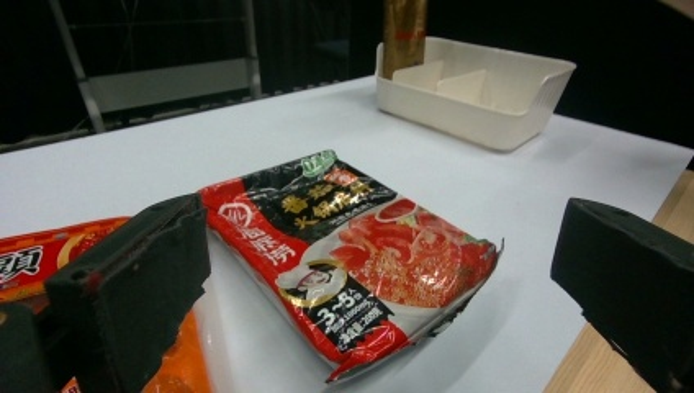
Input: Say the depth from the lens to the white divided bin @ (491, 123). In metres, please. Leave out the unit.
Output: 0.415
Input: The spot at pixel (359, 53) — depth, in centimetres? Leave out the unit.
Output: 152.7
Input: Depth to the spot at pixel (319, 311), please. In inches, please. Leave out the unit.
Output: 7.1
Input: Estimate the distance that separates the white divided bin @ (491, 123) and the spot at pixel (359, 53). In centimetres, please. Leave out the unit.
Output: 123.9
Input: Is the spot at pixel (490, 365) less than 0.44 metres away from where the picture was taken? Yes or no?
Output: Yes.
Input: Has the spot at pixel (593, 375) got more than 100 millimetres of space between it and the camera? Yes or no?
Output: Yes.
